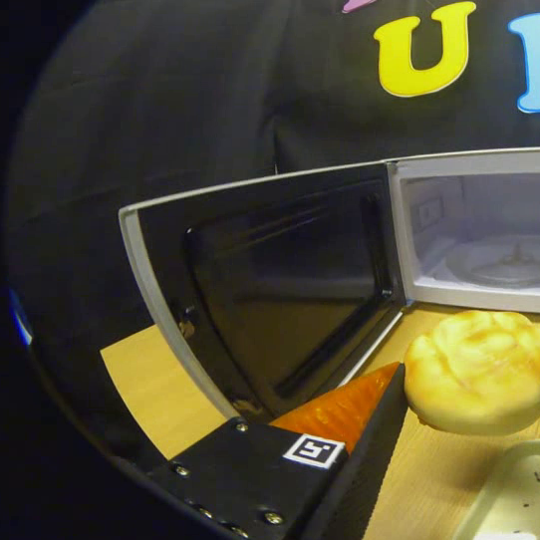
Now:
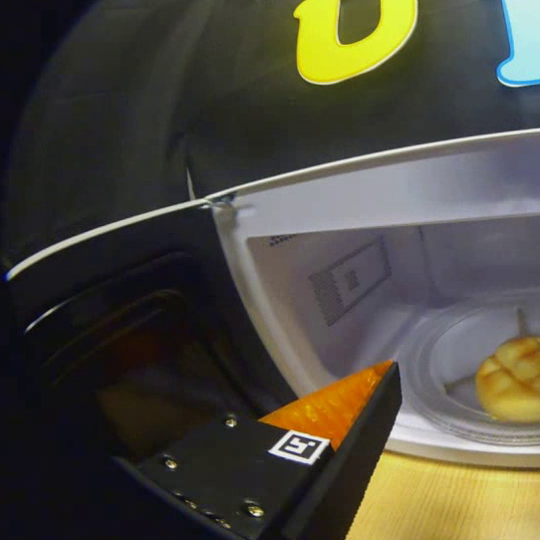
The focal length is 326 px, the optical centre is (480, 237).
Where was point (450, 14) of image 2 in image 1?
[491, 52]
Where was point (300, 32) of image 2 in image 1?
[380, 53]
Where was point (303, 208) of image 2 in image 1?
[436, 167]
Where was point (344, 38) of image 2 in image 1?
[416, 64]
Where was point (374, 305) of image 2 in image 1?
[437, 226]
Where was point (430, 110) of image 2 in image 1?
[474, 122]
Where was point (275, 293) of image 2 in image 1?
[406, 203]
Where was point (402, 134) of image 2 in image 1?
[454, 136]
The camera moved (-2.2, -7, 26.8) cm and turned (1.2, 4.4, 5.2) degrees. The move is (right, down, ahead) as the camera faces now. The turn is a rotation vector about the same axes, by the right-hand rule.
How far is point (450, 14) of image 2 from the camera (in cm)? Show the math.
In image 1: (491, 52)
Lens distortion: too large to triangulate
Depth ~ 37.8 cm
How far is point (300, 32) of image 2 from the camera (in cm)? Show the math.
In image 1: (380, 53)
Lens distortion: too large to triangulate
Depth ~ 44.3 cm
